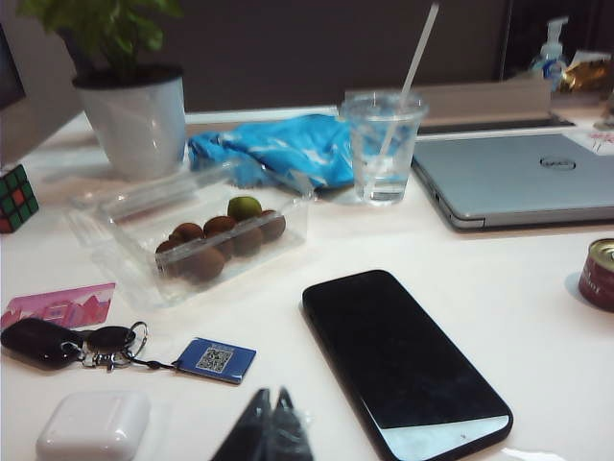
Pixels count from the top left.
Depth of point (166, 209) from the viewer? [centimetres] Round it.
Approx. 51cm.

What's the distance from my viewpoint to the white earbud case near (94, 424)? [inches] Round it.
Approx. 10in.

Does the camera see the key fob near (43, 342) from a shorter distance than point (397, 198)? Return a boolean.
True

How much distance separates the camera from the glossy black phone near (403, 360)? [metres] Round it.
Approx. 0.29m.

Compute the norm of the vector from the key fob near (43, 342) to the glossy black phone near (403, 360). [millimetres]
Approx. 253mm.

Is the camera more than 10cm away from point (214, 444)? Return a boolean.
True

